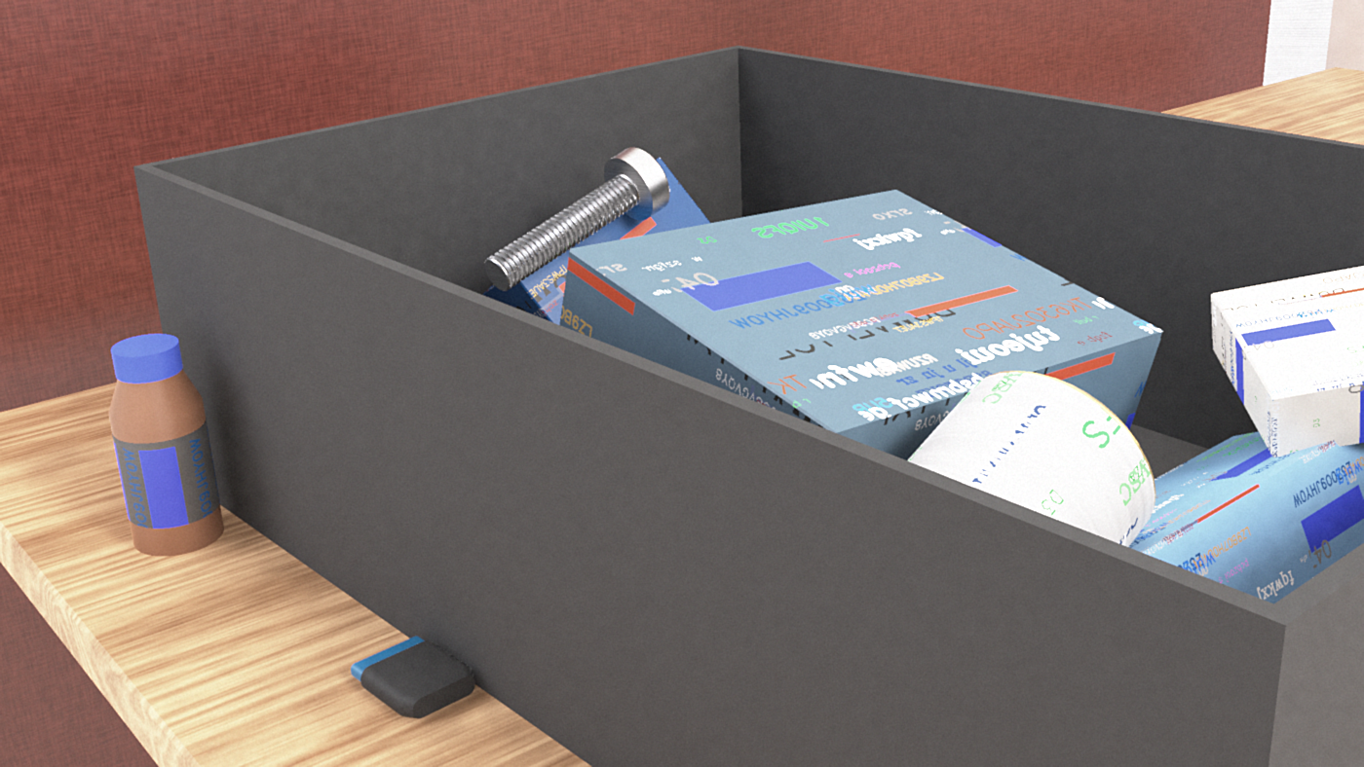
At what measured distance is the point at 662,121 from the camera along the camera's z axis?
96.4 centimetres

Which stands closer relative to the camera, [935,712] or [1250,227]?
[935,712]

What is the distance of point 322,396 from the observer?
66.9cm

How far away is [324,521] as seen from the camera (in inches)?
27.66

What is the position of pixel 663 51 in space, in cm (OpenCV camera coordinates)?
(-1.5, -26.8, 126.2)

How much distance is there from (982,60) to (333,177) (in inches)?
33.03

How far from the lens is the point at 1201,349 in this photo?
31.20 inches

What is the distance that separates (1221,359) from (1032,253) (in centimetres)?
22.1

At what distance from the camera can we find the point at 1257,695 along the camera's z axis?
0.345m

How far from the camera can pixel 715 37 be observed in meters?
1.290

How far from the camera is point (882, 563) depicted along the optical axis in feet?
1.399

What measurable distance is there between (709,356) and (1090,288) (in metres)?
0.339

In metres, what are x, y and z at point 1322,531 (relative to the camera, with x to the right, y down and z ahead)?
(0.234, 0.054, 0.573)

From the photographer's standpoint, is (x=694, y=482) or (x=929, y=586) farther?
(x=694, y=482)

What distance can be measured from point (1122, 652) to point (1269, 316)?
0.970ft

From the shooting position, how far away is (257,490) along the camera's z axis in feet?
2.470

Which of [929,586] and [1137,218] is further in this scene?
[1137,218]
